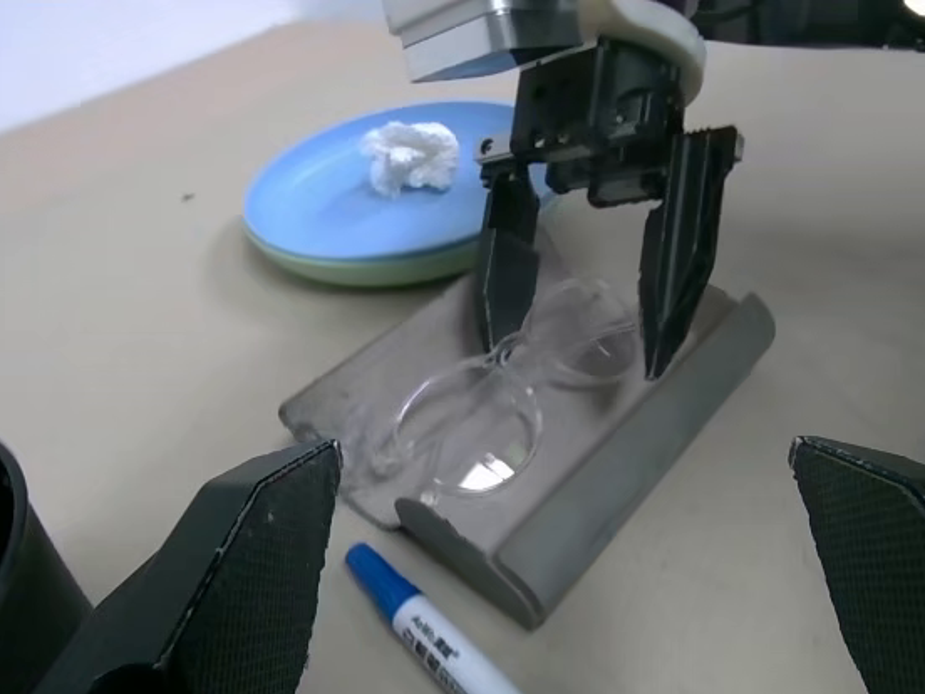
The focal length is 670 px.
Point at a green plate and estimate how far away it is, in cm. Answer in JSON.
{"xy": [361, 272], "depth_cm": 32.8}
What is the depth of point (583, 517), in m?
0.20
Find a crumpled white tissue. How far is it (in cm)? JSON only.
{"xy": [406, 151], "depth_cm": 38.7}
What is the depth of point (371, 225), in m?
0.39
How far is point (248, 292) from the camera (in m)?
0.36
